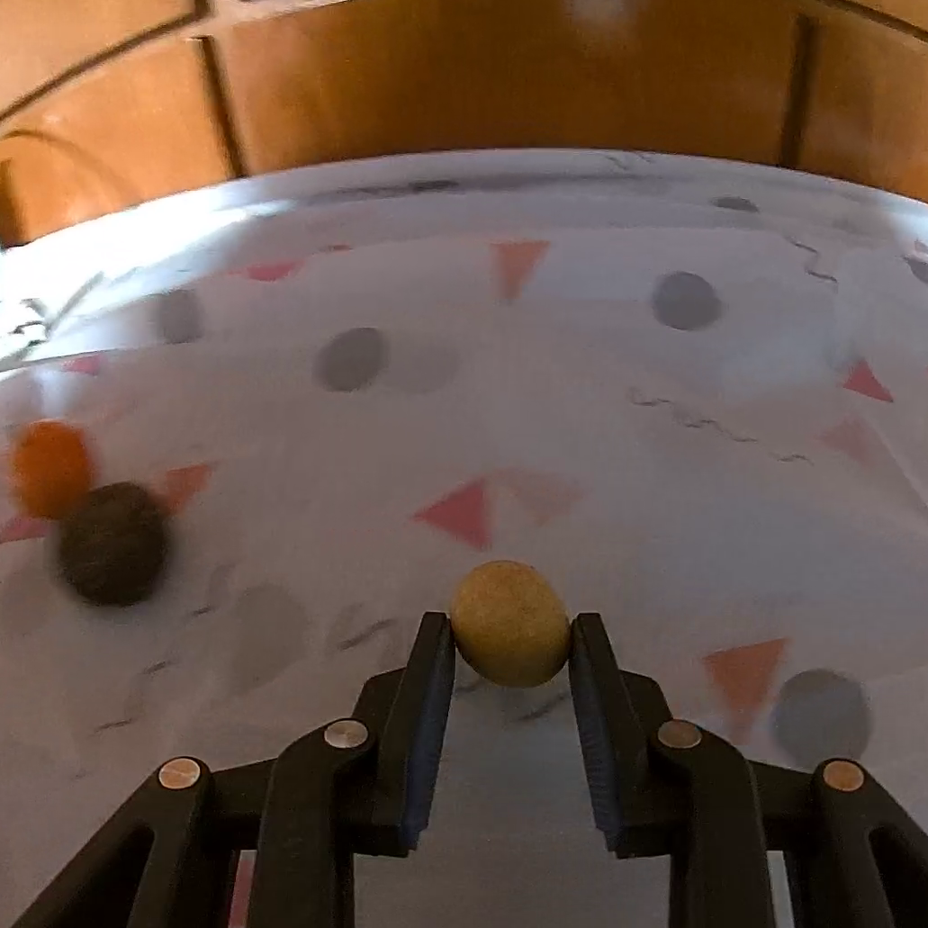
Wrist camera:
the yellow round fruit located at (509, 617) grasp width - 0.025 metres
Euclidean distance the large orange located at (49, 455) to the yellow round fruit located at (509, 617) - 0.173 metres
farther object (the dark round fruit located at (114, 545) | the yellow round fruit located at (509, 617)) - the dark round fruit
